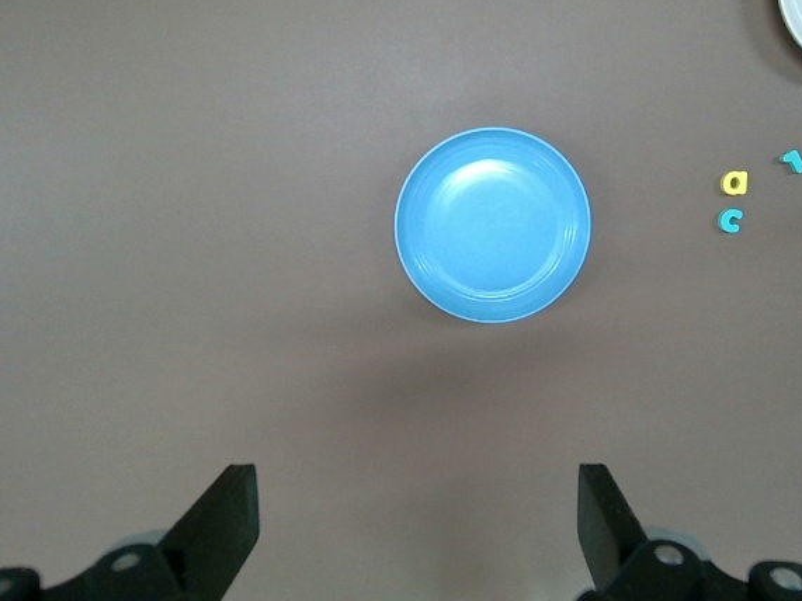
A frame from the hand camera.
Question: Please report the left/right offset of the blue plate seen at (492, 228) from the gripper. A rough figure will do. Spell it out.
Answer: Right by five centimetres

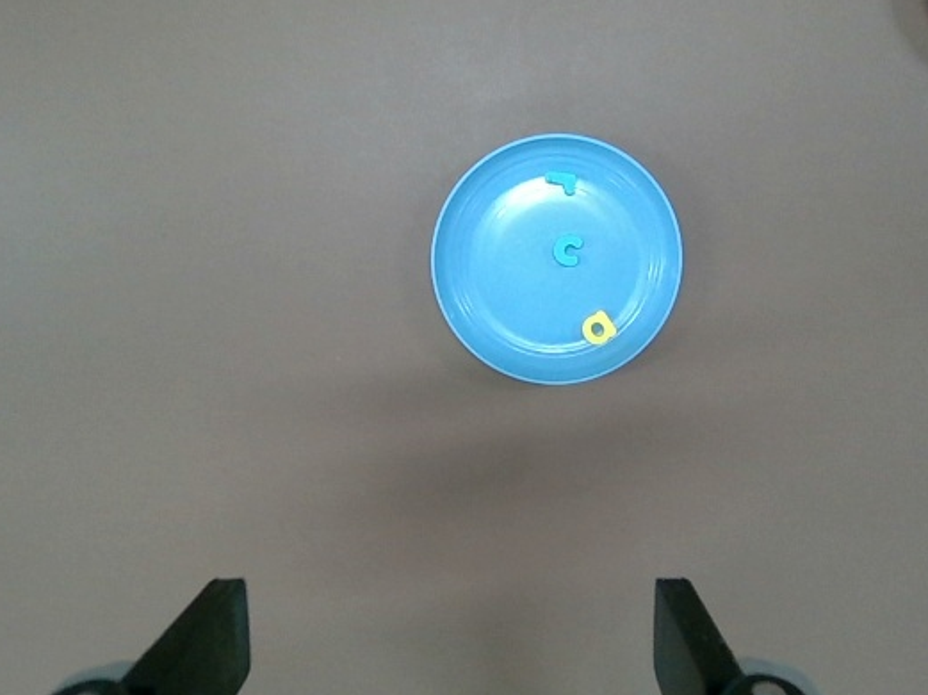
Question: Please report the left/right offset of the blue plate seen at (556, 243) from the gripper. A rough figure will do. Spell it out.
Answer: Right by six centimetres

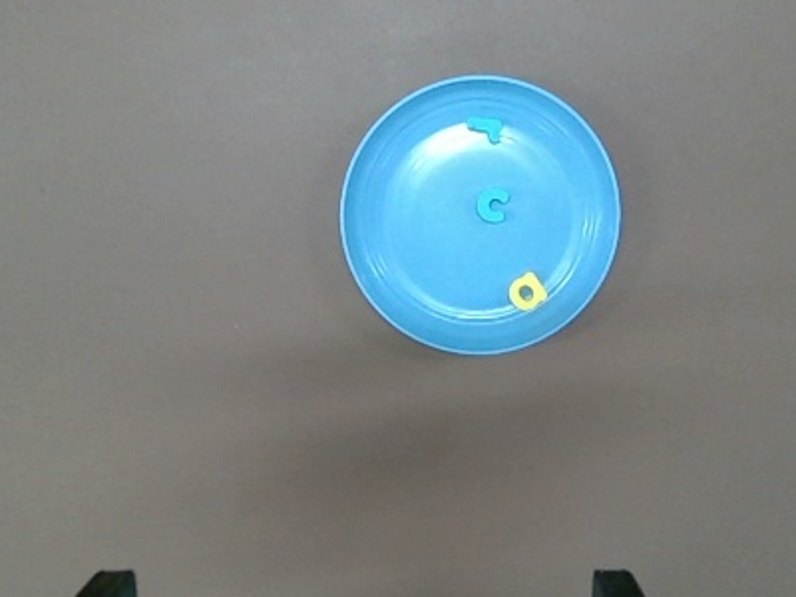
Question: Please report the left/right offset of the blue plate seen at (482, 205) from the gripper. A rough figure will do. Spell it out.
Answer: Right by six centimetres

